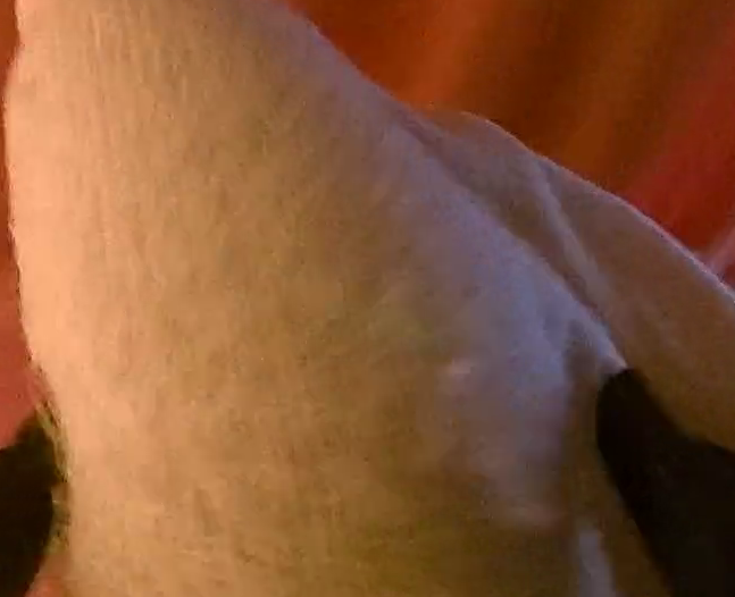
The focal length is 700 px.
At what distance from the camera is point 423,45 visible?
1.573 feet

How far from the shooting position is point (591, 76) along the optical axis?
0.510m

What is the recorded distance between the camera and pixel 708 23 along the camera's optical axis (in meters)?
0.506

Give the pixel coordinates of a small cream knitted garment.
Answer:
(299, 391)

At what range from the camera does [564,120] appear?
0.529 metres

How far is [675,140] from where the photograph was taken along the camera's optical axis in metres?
0.574

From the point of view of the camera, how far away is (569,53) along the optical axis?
49.8cm

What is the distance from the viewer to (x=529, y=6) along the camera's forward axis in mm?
465

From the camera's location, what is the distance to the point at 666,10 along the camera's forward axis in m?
0.488

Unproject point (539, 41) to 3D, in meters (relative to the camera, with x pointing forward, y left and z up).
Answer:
(0.486, -0.131, 0.190)
